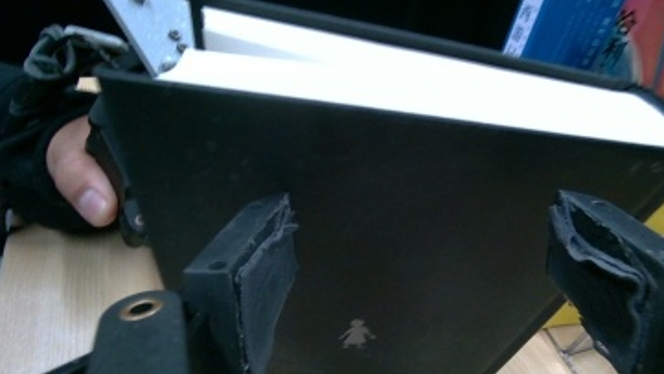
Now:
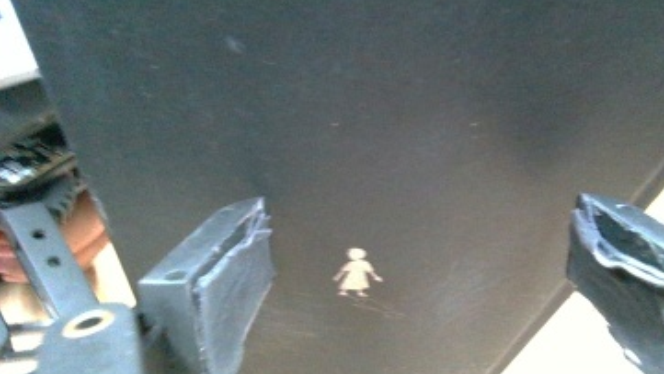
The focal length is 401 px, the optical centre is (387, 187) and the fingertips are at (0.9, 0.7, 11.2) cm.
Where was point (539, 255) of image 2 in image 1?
[499, 318]
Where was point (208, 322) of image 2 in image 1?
[247, 311]
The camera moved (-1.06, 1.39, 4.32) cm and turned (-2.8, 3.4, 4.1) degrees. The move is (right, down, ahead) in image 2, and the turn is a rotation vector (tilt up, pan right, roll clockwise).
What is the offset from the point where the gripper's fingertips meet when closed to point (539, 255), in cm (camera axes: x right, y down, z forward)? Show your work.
Match in image 1: (499, 318)
Lens distortion: small
Corrected for the turn = (499, 318) rotated by (2.8, -3.4, -4.1) degrees = (480, 288)
Parallax in x = 480 - 539 = -59 px
Pixels from centre = 480 - 387 = 93 px
Depth = (focal length * move right - pixels from centre * move ahead) / parallax = (401 * (-1.06) - 93 * 4.32) / (-59) = (-425.06 - 401.76) / (-59) = -826.82 / (-59) = 14.0 cm
Right of the camera = (x - centre x) * depth / focal length = (539 - 387) * 14.0 / 401 = 5.3 cm
Down from the camera = (y - centre y) * depth / focal length = (255 - 187) * 14.0 / 401 = 2.4 cm
From the fingertips = (right, down, depth) - fingertips = (5.3, 2.4, 14.0) - (0.9, 0.7, 11.2) = (4.4, 1.7, 2.8) cm
Between the fingers? no
